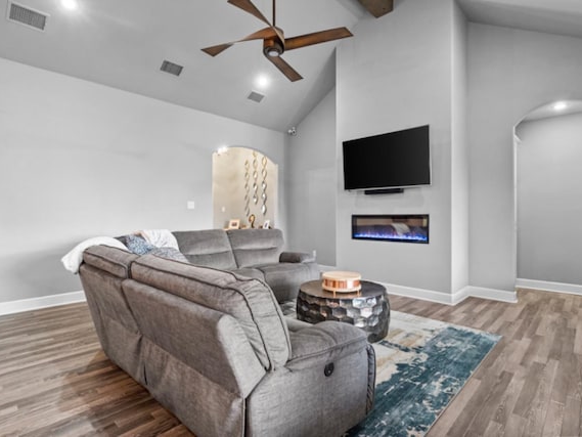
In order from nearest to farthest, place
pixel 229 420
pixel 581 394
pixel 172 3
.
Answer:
pixel 229 420
pixel 581 394
pixel 172 3

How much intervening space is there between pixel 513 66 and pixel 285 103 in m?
3.61

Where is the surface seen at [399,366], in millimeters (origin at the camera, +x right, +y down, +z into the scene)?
(791, 1078, 2338)

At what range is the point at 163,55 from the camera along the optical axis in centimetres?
446

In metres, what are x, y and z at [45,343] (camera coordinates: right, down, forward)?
(-2.18, 1.11, 2.96)

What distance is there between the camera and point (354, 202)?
16.5ft

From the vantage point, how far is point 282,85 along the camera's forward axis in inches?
224

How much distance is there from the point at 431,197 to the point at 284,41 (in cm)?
262

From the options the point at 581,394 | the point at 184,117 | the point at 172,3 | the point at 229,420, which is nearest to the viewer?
the point at 229,420

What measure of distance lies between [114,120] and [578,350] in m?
5.84

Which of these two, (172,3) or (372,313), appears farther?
(172,3)

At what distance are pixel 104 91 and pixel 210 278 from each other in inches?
174

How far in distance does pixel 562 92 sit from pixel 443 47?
1503 mm

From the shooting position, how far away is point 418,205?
434 centimetres

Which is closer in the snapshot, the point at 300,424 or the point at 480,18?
the point at 300,424

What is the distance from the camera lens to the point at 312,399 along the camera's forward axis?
4.66 ft

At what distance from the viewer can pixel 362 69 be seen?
193 inches

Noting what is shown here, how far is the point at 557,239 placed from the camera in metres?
4.57

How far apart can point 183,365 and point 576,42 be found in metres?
5.19

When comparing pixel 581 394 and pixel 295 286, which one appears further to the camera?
pixel 295 286

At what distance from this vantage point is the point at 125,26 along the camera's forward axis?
3924mm

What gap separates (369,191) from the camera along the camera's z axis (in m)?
4.82

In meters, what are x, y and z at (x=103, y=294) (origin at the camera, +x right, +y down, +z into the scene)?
(-1.23, 0.50, 2.18)
